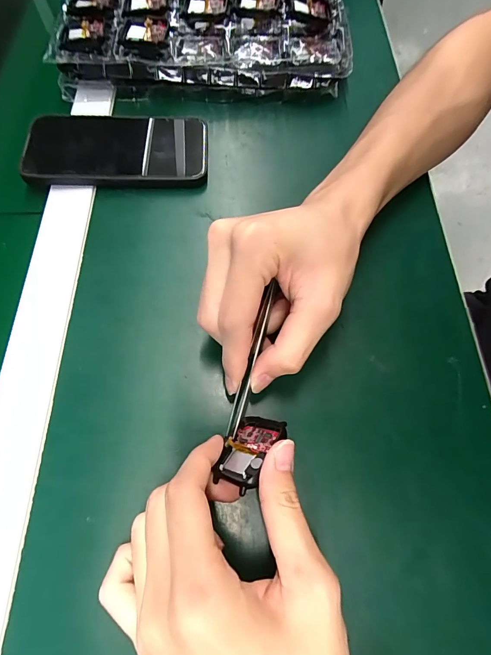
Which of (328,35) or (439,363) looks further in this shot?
(328,35)

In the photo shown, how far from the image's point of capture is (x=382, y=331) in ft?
0.85

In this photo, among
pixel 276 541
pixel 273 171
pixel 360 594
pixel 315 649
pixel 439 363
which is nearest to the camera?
pixel 315 649

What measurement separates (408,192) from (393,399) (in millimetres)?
176

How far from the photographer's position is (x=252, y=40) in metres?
0.34

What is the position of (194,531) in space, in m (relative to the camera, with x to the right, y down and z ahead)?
(-0.023, 0.091, 0.148)

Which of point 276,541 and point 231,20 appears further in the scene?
point 231,20

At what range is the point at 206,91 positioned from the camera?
1.118ft

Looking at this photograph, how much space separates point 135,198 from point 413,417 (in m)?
0.28

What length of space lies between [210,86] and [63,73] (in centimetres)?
15.1

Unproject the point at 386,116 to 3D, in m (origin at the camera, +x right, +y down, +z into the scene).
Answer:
(0.108, -0.163, 0.279)

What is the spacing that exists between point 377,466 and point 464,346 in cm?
11.1

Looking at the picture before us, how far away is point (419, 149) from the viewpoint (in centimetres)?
27.0

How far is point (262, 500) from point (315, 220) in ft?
0.52

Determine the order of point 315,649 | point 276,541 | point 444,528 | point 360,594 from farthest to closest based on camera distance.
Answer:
point 444,528 → point 360,594 → point 276,541 → point 315,649

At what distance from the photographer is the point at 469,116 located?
0.30 metres

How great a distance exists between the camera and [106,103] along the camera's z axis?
35.2cm

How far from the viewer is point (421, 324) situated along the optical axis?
0.862ft

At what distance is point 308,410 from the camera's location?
23.3 centimetres

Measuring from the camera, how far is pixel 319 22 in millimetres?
346

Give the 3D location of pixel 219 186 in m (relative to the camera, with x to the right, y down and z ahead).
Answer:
(-0.024, -0.124, 0.308)

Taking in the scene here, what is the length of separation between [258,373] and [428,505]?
13.2 centimetres

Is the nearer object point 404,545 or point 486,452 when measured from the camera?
point 404,545
